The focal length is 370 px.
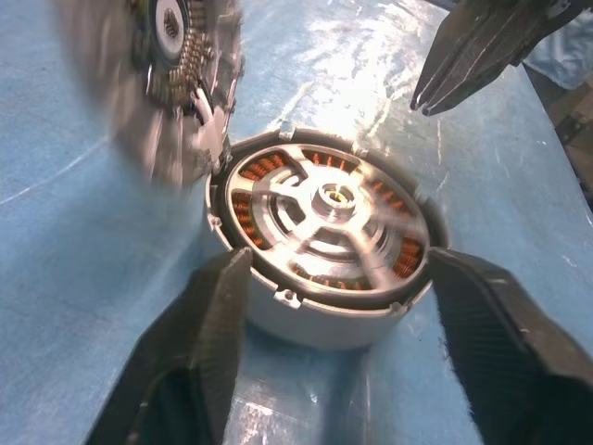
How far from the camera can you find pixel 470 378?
78mm

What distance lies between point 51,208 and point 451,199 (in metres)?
0.217

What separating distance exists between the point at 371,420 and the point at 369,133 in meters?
0.179

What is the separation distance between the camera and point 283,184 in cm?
13.9

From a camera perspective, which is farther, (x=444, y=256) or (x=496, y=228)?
(x=496, y=228)

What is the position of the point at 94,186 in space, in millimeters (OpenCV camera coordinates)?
(-86, -16, 155)

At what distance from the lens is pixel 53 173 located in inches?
6.02

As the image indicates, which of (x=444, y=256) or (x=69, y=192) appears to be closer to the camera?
(x=444, y=256)

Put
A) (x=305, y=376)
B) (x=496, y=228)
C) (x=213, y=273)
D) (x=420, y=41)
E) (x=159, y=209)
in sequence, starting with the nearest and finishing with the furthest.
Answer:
(x=213, y=273) → (x=305, y=376) → (x=159, y=209) → (x=496, y=228) → (x=420, y=41)

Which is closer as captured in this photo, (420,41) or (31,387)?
(31,387)

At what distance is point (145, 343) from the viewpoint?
0.067 m

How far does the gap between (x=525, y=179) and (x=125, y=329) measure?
295mm

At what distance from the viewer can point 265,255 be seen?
0.380ft

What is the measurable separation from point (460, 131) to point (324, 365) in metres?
0.244

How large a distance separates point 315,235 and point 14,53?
20.0cm

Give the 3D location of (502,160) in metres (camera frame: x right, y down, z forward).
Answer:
(0.166, -0.052, 0.292)

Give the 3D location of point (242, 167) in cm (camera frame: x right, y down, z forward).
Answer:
(-2.0, -2.2, 13.7)

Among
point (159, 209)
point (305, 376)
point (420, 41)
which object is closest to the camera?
point (305, 376)

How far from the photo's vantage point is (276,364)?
130 mm

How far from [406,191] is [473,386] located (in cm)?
9.8

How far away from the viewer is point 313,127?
233mm

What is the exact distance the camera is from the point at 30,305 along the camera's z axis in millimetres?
118

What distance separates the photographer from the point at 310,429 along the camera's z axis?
121 millimetres
